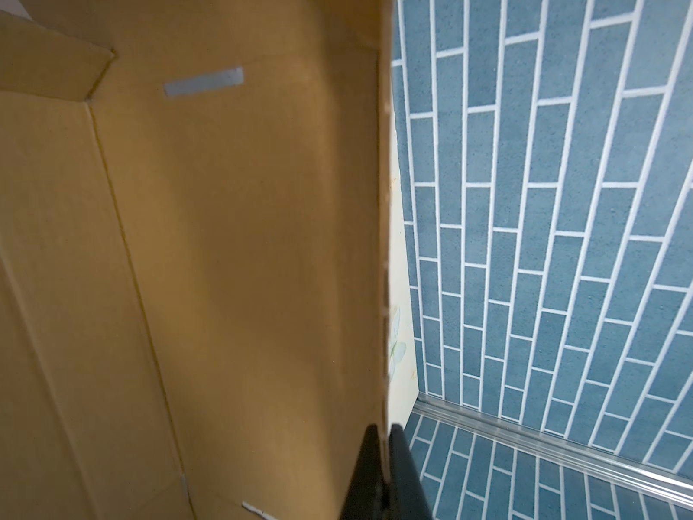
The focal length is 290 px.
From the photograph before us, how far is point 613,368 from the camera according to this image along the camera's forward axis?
41.7 centimetres

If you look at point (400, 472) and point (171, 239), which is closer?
point (400, 472)

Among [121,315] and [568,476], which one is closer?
[121,315]

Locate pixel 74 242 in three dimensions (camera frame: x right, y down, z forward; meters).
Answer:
(-0.143, -0.008, 0.175)

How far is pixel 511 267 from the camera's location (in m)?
0.438

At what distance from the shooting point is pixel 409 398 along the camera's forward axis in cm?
59.9

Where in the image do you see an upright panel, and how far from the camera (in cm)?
(183, 270), 16.9 cm

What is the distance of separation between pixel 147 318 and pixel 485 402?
640mm

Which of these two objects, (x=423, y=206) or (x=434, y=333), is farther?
(x=434, y=333)

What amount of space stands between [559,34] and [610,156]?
0.142 meters

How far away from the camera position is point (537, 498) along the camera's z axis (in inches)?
19.12

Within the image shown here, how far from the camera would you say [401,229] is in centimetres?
47.2

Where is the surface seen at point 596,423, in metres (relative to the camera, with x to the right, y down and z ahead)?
(0.462, 0.281, 0.476)

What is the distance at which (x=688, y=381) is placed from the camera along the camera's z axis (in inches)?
14.42

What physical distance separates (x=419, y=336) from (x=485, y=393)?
0.179 m

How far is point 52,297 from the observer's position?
0.564 ft

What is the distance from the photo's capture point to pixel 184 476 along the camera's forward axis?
0.737 ft

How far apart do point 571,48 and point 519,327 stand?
0.377 metres
